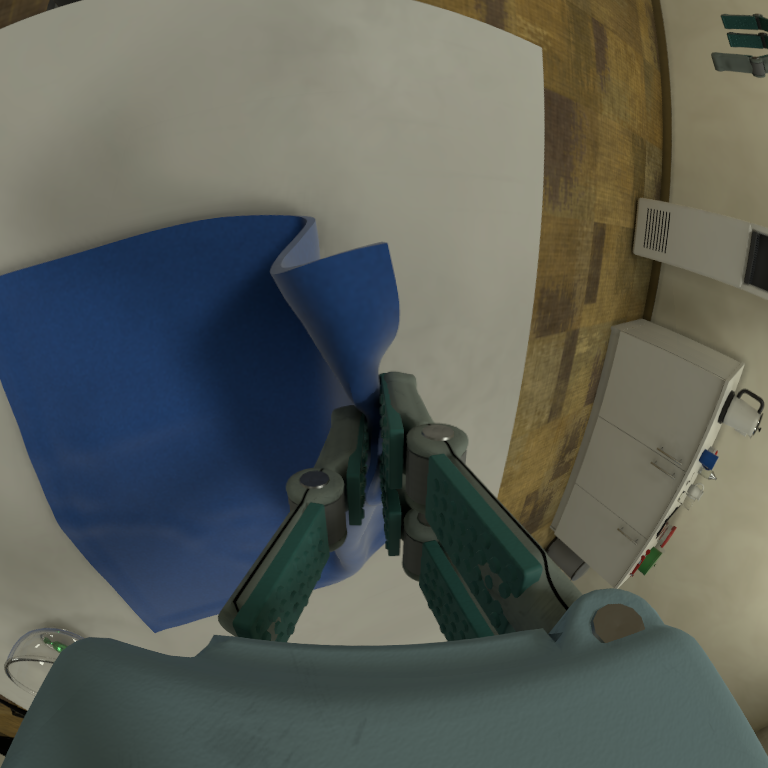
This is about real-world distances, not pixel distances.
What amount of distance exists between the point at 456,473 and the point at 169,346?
0.173 m

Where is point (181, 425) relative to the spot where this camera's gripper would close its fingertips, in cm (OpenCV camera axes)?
(-11.7, 0.3, 7.2)

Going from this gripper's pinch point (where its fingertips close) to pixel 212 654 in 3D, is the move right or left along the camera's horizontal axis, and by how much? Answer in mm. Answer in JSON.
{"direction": "left", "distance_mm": 17}

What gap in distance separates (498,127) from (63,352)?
30.9 cm

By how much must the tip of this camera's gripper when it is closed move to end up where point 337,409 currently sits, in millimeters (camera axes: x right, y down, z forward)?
(-13, -13, 7)

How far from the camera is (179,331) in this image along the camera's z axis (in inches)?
7.07

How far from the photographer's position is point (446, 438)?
0.278 ft

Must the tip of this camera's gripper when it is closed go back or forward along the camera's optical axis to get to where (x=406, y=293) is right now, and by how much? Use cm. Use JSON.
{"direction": "forward", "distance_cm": 11.1}

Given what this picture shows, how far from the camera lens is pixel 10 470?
0.152 metres

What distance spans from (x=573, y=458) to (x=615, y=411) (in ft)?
1.577

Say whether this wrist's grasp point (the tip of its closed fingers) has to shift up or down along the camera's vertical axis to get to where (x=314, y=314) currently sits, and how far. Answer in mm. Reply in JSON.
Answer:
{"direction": "up", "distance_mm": 43}

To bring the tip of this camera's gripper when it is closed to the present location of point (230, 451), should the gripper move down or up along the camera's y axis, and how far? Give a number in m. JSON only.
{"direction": "down", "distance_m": 0.021}

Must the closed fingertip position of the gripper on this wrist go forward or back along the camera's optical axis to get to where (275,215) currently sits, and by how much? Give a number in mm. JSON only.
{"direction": "forward", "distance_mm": 48}

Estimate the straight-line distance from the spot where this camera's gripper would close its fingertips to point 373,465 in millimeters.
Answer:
11

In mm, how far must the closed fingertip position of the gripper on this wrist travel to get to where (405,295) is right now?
138

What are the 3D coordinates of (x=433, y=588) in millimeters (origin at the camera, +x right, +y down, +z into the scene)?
(12, 50, 81)

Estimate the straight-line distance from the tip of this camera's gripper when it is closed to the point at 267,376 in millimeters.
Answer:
112

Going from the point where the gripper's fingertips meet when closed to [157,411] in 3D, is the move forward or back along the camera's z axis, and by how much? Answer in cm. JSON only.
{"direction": "forward", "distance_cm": 6.1}

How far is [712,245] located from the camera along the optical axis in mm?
1158

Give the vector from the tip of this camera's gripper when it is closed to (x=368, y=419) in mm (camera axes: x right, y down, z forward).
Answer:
(-2, -10, 2)
